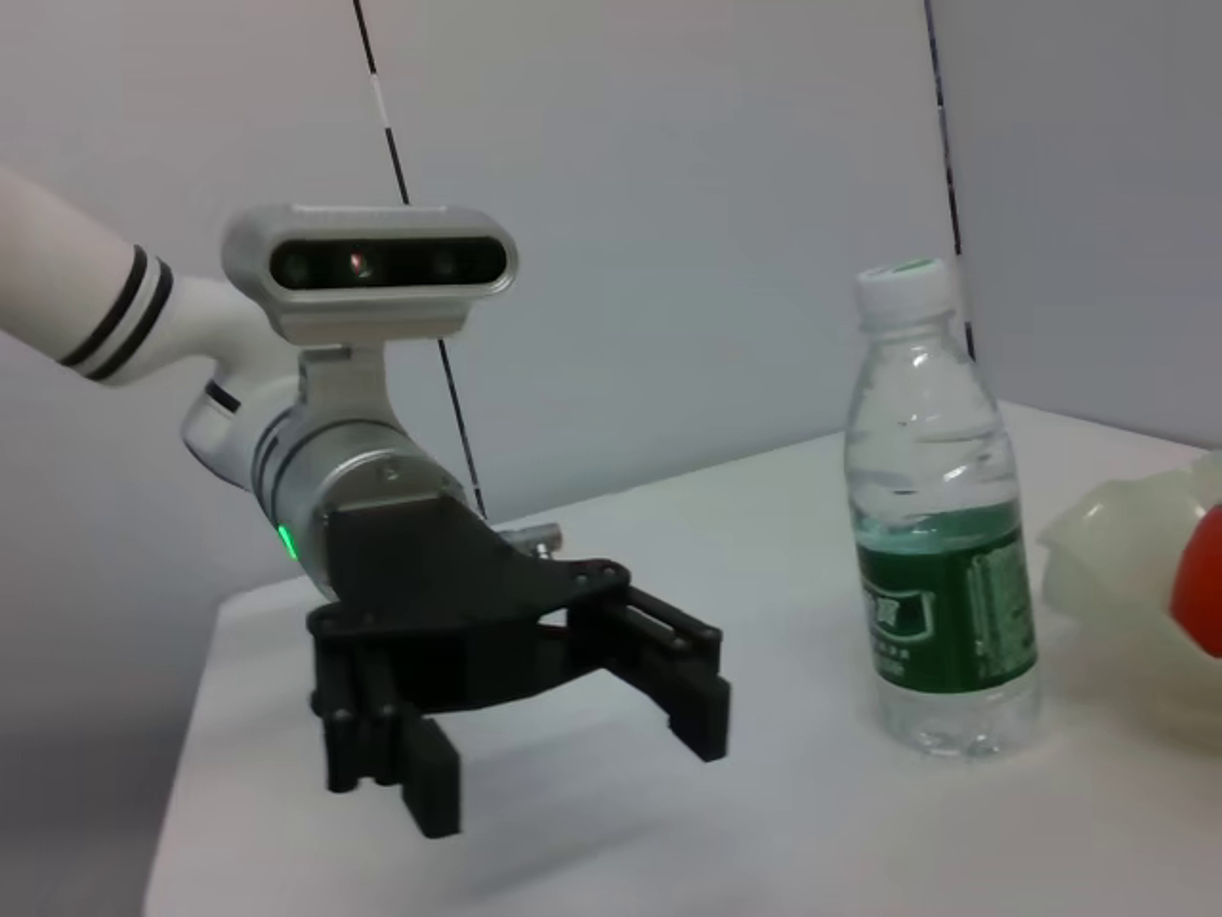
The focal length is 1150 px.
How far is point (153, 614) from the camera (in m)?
0.826
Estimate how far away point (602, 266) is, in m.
0.849
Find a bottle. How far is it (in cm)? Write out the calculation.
Pixel: (930, 476)
Edge pixels: (906, 264), (964, 755)
Size in pixels = sqrt((964 - 906)^2 + (755 - 264)^2) = 494 px
Real size: about 17.7 cm
Depth = focal length * real size / size in pixels = 1150 * 17.7 / 494 = 41.2 cm
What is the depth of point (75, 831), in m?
0.845
